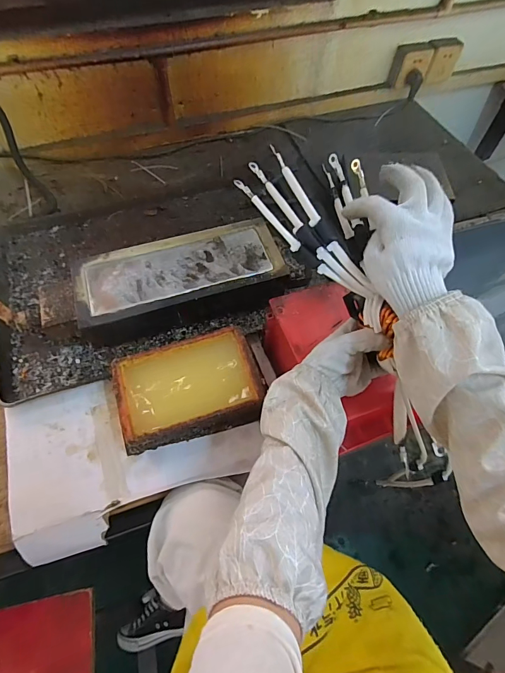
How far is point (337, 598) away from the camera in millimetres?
409

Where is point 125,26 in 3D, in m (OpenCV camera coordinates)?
(-0.250, -0.613, 0.733)

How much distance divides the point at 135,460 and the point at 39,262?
441mm

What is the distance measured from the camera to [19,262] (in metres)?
0.716

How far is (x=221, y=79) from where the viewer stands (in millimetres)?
868

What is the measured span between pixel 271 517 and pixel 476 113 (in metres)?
1.404

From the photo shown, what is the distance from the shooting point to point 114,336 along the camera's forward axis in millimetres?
624

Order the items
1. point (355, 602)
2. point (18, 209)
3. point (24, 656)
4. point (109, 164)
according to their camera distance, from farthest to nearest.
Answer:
point (109, 164) > point (18, 209) > point (24, 656) > point (355, 602)

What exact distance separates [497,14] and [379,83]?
321mm

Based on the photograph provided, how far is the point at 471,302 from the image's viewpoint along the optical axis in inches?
13.48

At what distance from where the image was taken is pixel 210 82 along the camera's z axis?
2.842 feet

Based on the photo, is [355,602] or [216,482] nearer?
[355,602]

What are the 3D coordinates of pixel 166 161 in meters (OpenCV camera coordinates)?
(-0.205, -0.421, 0.891)

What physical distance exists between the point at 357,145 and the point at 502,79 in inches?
22.66

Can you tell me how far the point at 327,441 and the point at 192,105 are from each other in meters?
0.862

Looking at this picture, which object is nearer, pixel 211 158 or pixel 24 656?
pixel 24 656

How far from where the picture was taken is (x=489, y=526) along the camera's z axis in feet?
1.064

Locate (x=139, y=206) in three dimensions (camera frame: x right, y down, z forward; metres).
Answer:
(-0.243, -0.280, 0.799)

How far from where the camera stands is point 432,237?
35.2 cm

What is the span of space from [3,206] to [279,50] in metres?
0.714

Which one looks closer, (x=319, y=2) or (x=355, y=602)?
(x=355, y=602)

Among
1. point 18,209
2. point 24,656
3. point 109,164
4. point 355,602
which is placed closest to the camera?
point 355,602

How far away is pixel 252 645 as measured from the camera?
241 millimetres
